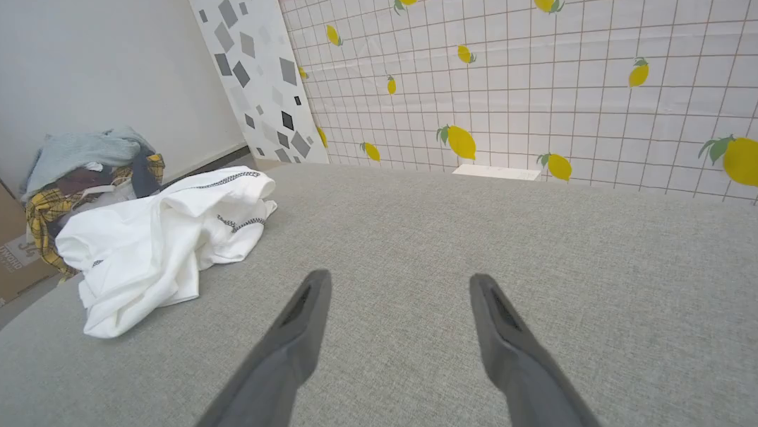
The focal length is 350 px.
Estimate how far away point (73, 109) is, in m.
1.429
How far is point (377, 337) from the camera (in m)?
0.221
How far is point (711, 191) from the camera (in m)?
0.659
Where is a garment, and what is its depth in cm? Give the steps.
Location: (141, 244)
Endpoints: (83, 280), (267, 218)
Size in pixels = sqrt((267 - 83)^2 + (280 - 218)^2) = 194 px
Real size ≈ 18.5 cm
Depth = focal length * real size / size in pixels = 350 * 18.5 / 194 = 33.4 cm
